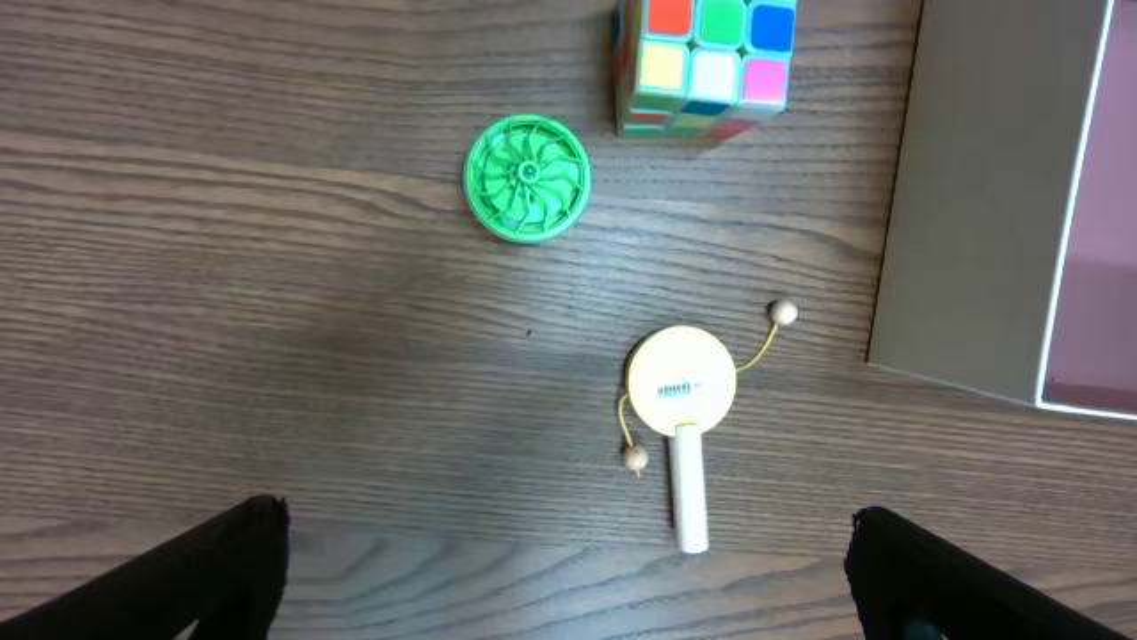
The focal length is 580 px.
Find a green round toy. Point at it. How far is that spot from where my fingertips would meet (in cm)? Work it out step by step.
Where the fingertips would meet: at (565, 526), depth ≈ 9.5 cm
Green round toy: at (526, 162), depth ≈ 23.1 cm
Ahead = object depth - fingertip depth = 23.1 - 9.5 = 13.6 cm
Right of the fingertips ≈ -1.7 cm
Down from the fingertips ≈ -9.7 cm
Total distance = √(ahead² + right² + down²) = √(13.6² + (-1.7)² + (-9.7)²) = 16.8 cm
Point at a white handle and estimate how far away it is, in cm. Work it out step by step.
Position in the image: (688, 488)
Opposite edges: (683, 429), (693, 553)
Apparent size = √((693 - 683)² + (553 - 429)²) = 124 px
Actual size ≈ 5.7 cm
Distance from the camera = focal length × actual size / apparent size = 580 × 5.7 / 124 = 26.7 cm
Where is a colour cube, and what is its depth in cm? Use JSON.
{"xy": [704, 50], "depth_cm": 20.2}
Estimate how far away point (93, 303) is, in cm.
24.1
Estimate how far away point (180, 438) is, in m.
0.25
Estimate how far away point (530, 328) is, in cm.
26.1
